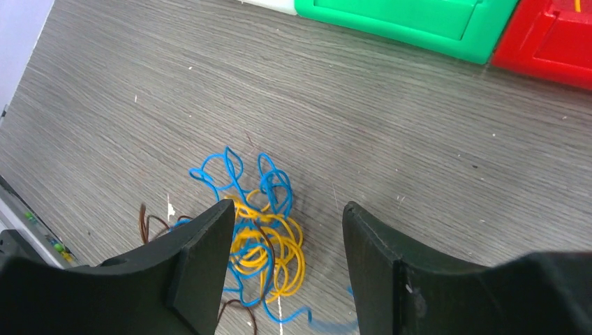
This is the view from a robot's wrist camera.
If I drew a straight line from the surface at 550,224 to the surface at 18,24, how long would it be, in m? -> I get 0.628 m.
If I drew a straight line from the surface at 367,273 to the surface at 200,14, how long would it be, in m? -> I get 0.274 m.
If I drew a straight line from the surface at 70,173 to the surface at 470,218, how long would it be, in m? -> I get 0.371 m.
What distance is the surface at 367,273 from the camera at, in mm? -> I'd estimate 101 mm.
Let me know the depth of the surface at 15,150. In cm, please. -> About 37.1 cm.
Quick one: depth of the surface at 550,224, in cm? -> The surface at 550,224 sits about 15.5 cm away.
